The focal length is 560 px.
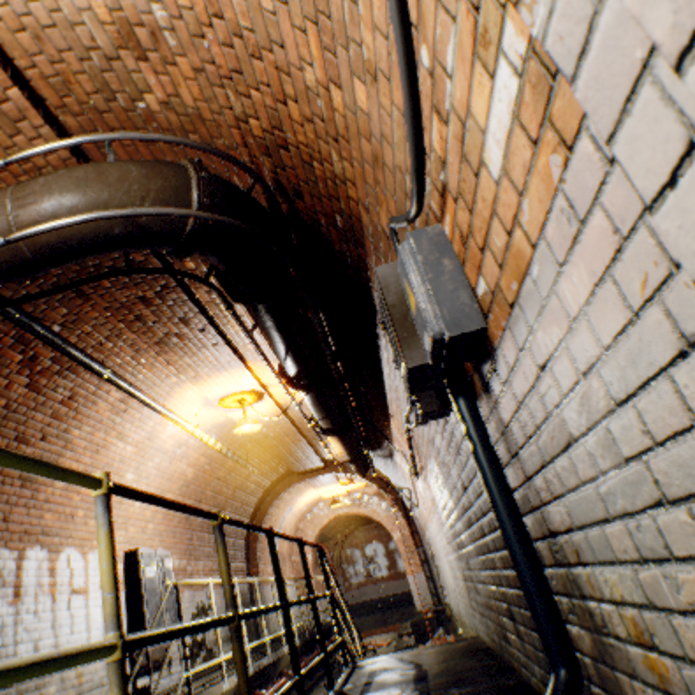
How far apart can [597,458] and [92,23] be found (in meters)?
3.11

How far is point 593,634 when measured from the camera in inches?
71.1

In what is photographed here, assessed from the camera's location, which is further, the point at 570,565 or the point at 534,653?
the point at 534,653

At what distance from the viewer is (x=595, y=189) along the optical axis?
96 centimetres

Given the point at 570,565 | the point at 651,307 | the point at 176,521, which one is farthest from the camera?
the point at 176,521

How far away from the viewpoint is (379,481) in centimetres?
1520

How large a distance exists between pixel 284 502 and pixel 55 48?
15.5 m

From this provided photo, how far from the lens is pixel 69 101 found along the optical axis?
3.34 metres

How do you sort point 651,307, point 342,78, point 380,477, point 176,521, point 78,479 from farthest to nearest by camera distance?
point 380,477
point 176,521
point 342,78
point 78,479
point 651,307

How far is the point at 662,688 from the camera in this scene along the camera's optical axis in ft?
4.55

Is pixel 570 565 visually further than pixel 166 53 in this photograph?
No

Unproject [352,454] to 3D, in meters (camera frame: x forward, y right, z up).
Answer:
(8.99, 0.02, -1.70)

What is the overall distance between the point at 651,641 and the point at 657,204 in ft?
3.72

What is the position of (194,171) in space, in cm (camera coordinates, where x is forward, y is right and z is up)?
(289, -82, 93)

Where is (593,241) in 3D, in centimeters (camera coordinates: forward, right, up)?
(102, 41, 18)

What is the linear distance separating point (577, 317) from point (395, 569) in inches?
1390

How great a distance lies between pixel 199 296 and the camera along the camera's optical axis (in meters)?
5.90

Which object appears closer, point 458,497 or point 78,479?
point 78,479

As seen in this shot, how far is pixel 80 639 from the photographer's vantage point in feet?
21.4

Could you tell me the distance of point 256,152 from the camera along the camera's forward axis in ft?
11.1

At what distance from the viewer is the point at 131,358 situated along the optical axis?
659cm

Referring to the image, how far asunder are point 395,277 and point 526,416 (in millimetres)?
849

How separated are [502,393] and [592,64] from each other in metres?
1.39
